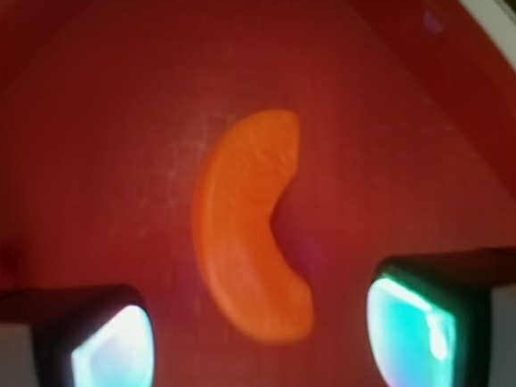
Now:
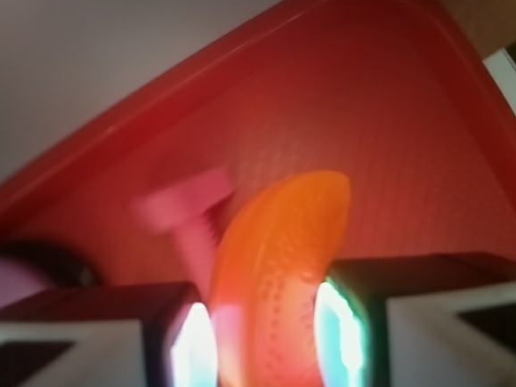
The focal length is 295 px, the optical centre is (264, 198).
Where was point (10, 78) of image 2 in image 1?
out of view
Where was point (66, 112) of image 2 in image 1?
out of view
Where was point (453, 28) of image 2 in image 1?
out of view
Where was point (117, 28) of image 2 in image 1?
out of view
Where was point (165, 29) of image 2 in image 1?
out of view
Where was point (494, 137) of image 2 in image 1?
[452, 93]
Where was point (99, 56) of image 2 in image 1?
out of view
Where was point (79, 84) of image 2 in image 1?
out of view
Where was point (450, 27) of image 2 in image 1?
out of view
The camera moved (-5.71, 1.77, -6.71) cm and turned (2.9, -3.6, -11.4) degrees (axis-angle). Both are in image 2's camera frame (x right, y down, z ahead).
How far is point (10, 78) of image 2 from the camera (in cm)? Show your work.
Same point in image 1: out of view, so can't triangulate
Depth by eye: about 13.1 cm
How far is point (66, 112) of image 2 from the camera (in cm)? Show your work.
Same point in image 1: out of view, so can't triangulate
Depth by eye: about 13.8 cm
